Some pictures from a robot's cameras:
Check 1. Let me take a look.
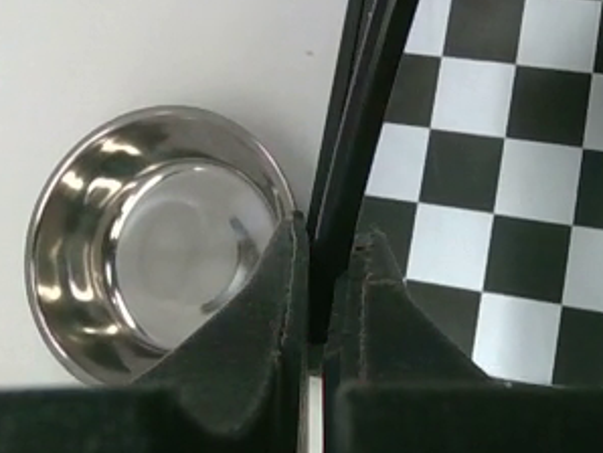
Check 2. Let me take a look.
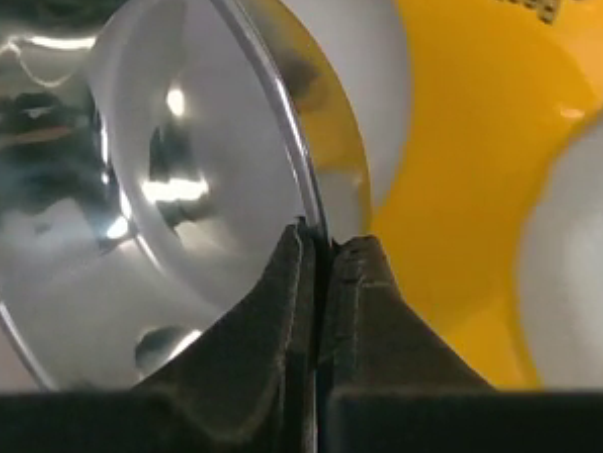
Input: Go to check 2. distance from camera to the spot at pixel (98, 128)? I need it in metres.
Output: I'd say 0.209 m.
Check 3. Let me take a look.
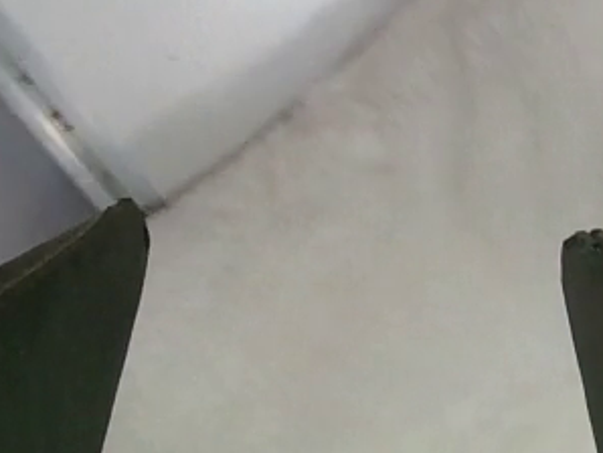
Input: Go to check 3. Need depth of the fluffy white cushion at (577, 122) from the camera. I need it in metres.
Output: Estimated at 0.244 m.
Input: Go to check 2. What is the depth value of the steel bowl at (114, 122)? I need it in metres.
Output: I'd say 0.208 m.
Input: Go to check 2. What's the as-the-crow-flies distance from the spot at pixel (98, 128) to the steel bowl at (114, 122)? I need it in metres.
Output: Somewhere around 0.005 m.
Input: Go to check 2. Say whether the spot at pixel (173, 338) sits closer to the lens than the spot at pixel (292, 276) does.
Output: no
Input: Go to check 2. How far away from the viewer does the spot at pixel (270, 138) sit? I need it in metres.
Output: It's roughly 0.183 m from the lens.
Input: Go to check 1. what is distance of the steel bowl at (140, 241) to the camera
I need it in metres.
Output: I'd say 0.425 m.
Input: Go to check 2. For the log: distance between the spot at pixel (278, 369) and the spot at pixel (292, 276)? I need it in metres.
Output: Somewhere around 0.034 m.
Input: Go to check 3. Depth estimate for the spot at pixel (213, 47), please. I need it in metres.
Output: Around 0.339 m.
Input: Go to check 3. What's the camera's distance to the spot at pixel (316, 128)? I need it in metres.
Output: I'd estimate 0.280 m.
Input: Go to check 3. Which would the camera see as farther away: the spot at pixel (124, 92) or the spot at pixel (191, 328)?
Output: The spot at pixel (124, 92) is deeper.
